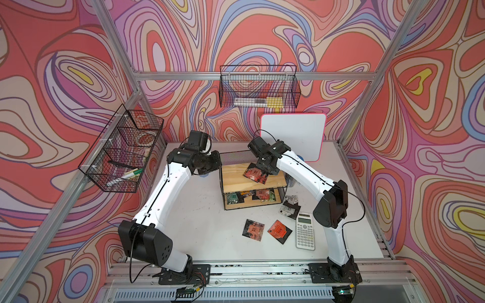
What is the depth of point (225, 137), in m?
1.236
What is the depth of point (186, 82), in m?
0.961
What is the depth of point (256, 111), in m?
1.098
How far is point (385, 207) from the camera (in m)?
0.877
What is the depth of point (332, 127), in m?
1.192
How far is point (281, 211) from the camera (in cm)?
92.0
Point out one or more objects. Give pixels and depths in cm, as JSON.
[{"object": "white patterned tea bag", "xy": [290, 207], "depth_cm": 92.2}, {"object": "green tea bag lower shelf", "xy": [232, 198], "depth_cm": 94.6}, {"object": "yellow sticky notes", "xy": [271, 100], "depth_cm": 92.4}, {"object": "black wire two-tier shelf", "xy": [239, 190], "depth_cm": 80.3}]
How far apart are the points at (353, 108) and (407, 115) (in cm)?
34.8
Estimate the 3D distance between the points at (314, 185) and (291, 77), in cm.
59.9
